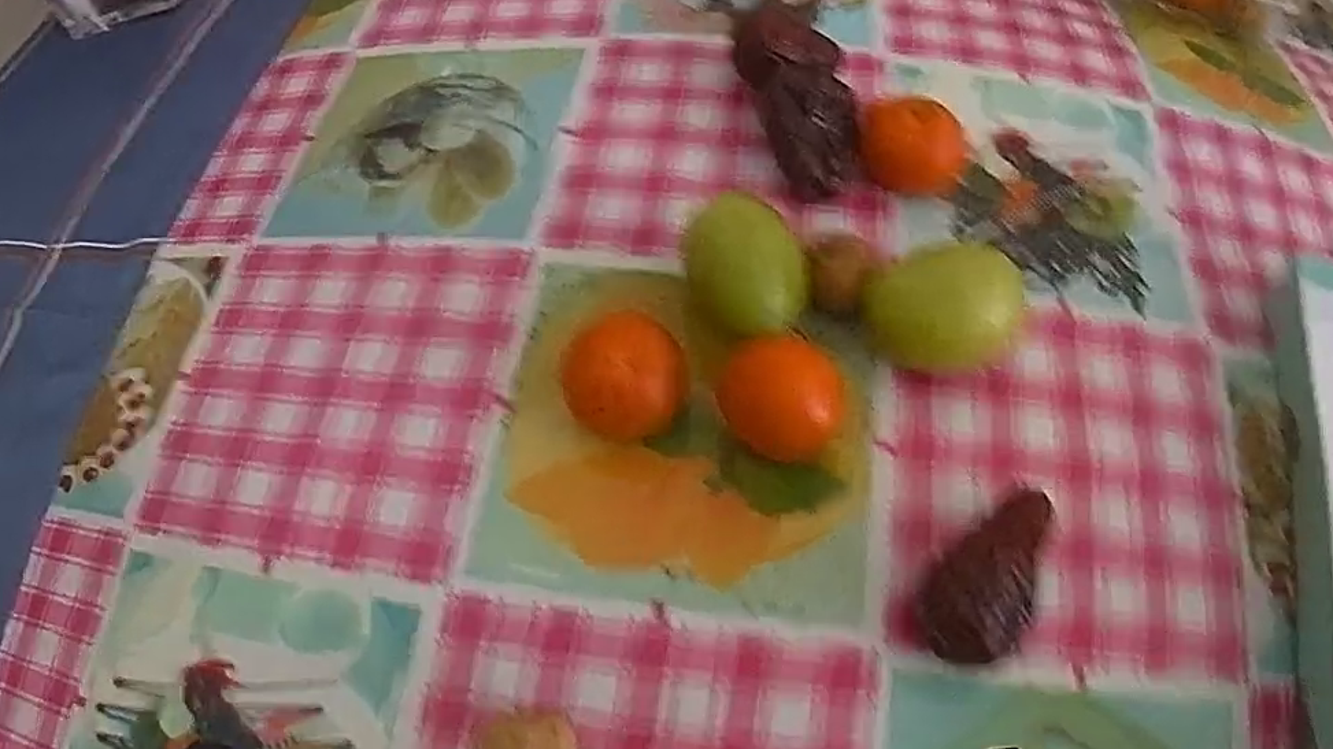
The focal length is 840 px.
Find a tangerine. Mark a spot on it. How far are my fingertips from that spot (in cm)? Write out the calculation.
Where the fingertips would meet: pixel (596, 719), depth: about 13.1 cm
Tangerine: pixel (625, 374), depth: about 23.2 cm
Ahead = object depth - fingertip depth = 23.2 - 13.1 = 10.1 cm
Right of the fingertips: about 0.8 cm
Down from the fingertips: about -7.0 cm
Distance = sqrt(ahead^2 + right^2 + down^2) = sqrt(10.1^2 + 0.8^2 + (-7.0)^2) = 12.3 cm
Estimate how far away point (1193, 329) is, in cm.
24.4
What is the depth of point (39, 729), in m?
0.236
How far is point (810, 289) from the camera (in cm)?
25.3
